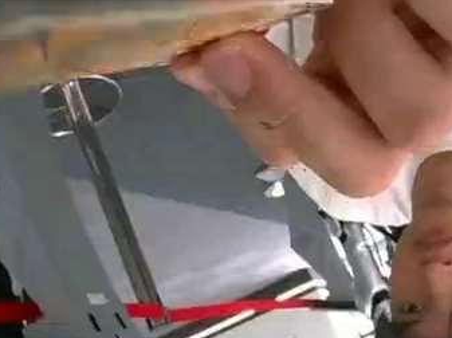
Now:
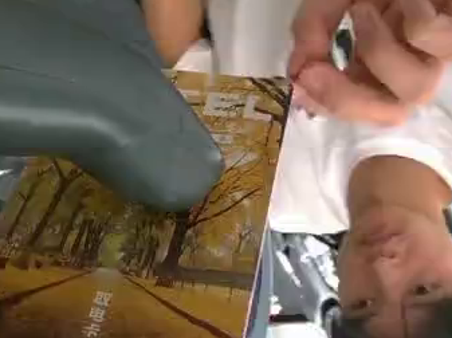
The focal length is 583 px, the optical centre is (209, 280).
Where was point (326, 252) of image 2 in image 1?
[384, 242]
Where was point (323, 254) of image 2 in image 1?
[381, 242]
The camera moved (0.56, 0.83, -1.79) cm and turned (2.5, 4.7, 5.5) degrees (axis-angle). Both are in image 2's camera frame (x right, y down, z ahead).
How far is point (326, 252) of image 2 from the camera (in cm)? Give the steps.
Match in image 1: (384, 242)
Lens distortion: small
Without the rotation = (384, 242) rotated by (-2.5, -4.7, -5.5) degrees = (330, 254)
Disparity in x = 330 - 326 = 4 px, too small to triangulate
Depth by eye ~ 192.7 cm
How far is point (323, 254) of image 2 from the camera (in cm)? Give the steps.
Match in image 1: (381, 242)
Lens distortion: small
Without the rotation = (381, 242) rotated by (-2.5, -4.7, -5.5) degrees = (327, 254)
Disparity in x = 327 - 323 = 4 px, too small to triangulate
Depth by eye ~ 192.3 cm
